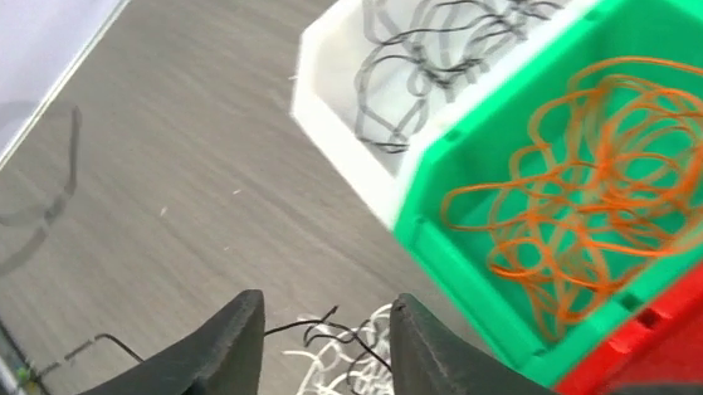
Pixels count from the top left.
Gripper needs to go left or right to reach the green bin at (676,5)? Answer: right
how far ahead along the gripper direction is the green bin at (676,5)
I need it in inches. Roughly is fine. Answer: 6 inches
